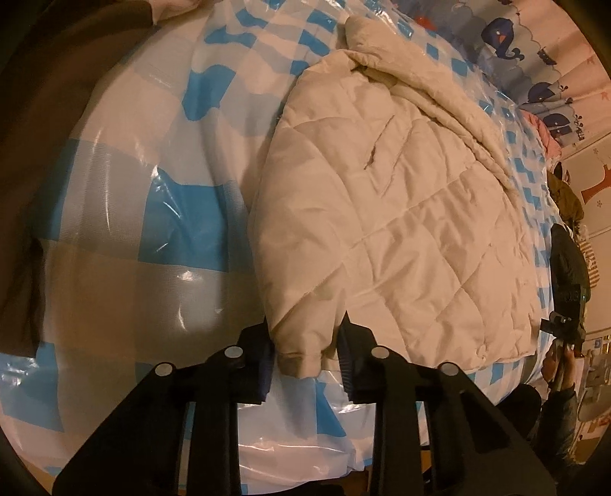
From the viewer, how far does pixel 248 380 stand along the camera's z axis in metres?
0.07

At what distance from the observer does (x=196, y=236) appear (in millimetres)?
117

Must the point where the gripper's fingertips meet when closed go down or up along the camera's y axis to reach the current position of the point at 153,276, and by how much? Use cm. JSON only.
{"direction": "up", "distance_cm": 2.2}

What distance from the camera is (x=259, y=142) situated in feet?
0.49

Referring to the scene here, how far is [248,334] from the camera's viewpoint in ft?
0.29

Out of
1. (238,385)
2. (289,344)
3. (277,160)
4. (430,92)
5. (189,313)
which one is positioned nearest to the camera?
(238,385)

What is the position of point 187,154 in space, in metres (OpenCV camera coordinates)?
(-0.070, -0.059, 0.124)

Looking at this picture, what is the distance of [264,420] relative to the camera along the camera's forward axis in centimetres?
11.3

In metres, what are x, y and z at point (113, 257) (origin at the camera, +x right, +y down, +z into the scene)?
(-0.098, 0.003, 0.094)

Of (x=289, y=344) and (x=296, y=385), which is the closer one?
(x=289, y=344)

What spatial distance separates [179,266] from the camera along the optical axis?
4.38 inches

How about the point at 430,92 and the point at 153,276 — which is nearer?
the point at 153,276

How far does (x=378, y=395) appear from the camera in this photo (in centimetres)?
6.0

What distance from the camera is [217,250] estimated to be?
0.12 meters

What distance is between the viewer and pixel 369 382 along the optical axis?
6.6 centimetres

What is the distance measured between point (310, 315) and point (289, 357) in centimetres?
2.0

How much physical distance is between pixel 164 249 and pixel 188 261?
0.59 inches

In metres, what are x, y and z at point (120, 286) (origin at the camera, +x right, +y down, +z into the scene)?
(-0.094, 0.018, 0.095)

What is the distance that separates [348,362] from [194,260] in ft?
0.29

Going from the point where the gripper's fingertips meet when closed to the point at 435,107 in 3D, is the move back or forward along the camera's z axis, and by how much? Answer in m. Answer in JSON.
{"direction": "forward", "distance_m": 0.109}

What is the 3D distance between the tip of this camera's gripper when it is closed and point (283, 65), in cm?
23.5

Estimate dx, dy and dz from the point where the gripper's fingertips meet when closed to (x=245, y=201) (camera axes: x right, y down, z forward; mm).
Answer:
(-34, -64, 5)

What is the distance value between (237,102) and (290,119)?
43 millimetres

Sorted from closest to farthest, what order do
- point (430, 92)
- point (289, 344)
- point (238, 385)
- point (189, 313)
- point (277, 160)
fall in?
point (238, 385) → point (289, 344) → point (189, 313) → point (277, 160) → point (430, 92)

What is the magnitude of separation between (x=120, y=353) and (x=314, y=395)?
11.4 cm

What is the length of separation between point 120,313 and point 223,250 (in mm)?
68
